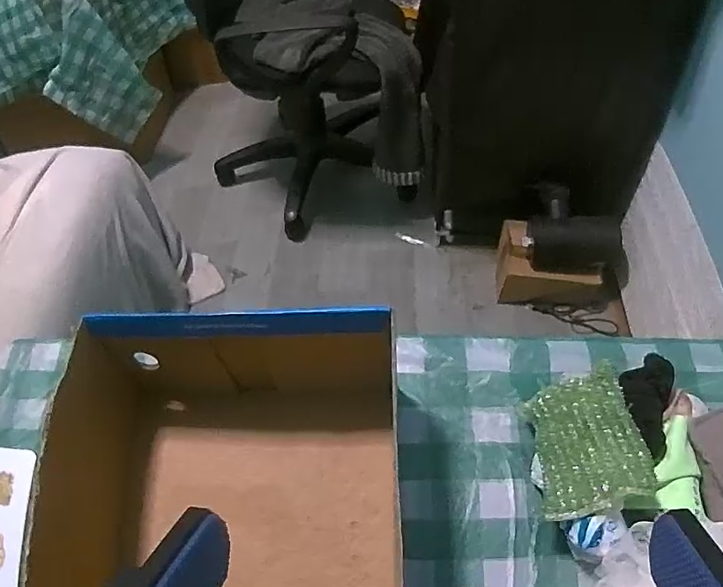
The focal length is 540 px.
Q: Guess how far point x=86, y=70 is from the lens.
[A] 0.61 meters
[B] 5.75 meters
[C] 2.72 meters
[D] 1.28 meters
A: [D] 1.28 meters
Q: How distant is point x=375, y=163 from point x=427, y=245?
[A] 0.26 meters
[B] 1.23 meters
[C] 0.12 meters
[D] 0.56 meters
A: [A] 0.26 meters
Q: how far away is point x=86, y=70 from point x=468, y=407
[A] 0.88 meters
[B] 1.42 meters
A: [B] 1.42 meters
